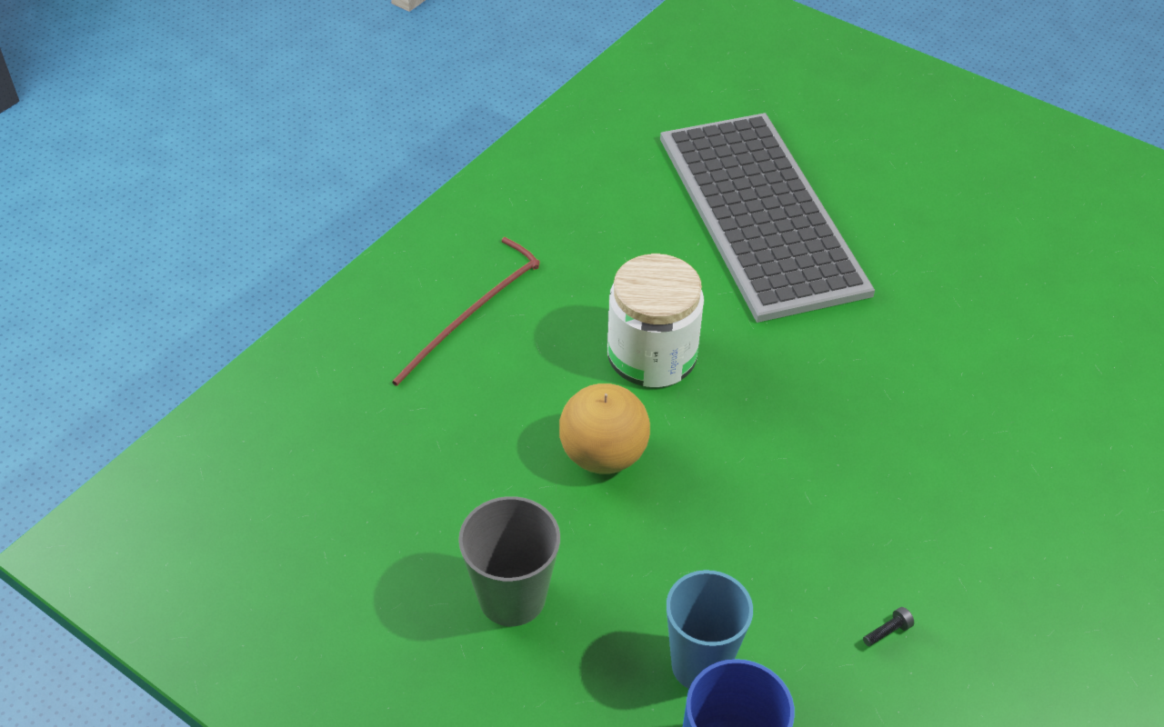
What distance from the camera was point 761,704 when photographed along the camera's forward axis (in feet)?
3.532

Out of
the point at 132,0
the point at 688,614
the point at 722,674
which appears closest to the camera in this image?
the point at 722,674

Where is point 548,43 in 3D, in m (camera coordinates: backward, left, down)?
(-2.734, 0.066, -0.634)

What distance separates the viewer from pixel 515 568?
1207mm

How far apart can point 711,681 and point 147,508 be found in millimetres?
539

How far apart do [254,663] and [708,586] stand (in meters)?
0.382

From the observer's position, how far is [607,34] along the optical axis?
2.755 metres

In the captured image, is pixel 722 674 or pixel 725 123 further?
pixel 725 123

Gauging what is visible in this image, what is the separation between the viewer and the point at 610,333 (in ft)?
4.375

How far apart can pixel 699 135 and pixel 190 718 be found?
0.846m

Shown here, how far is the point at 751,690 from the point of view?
1070 millimetres

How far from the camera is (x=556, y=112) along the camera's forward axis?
1631 mm

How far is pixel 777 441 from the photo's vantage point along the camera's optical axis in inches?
51.59

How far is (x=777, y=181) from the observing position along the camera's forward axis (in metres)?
1.530

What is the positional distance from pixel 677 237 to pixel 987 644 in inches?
21.62

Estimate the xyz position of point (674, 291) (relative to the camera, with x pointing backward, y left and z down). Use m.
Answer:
(-1.293, -0.086, -0.068)
